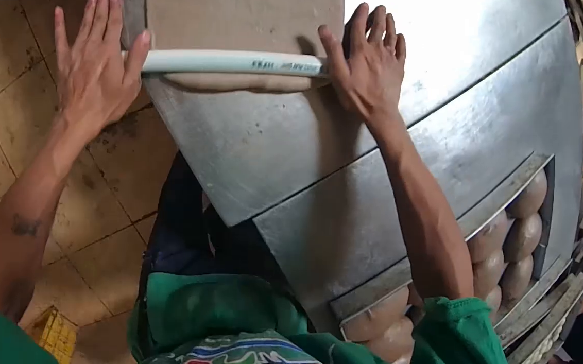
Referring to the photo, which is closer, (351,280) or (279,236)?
(279,236)

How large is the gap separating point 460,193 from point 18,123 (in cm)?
148.8

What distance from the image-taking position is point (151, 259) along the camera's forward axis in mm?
555

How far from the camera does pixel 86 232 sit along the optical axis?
1.15 m

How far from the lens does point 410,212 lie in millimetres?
344

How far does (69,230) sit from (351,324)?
1.22 meters

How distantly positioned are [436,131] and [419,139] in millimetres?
41

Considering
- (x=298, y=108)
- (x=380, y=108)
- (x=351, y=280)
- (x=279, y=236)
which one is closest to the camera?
(x=380, y=108)

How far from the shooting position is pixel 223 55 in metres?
0.33

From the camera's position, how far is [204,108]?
0.36 metres

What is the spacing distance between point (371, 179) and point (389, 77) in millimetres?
157

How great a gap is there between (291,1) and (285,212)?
10.87 inches

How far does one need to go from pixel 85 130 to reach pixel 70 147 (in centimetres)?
2.3

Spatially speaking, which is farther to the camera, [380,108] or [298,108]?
[298,108]

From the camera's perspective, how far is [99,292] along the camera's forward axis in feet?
4.03

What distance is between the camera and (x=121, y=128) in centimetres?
108.5

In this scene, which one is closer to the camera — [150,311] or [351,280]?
[150,311]

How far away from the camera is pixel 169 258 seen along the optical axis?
567mm

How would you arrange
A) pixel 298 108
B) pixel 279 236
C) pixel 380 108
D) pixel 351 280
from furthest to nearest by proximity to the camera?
pixel 351 280 → pixel 279 236 → pixel 298 108 → pixel 380 108

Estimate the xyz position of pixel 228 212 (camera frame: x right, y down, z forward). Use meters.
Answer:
(-0.081, 0.041, 0.408)

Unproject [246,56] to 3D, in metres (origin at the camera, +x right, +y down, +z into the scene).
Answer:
(-0.047, -0.139, 0.330)

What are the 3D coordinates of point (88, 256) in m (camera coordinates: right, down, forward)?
(-0.887, 0.353, 1.176)

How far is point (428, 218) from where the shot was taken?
32.8 cm
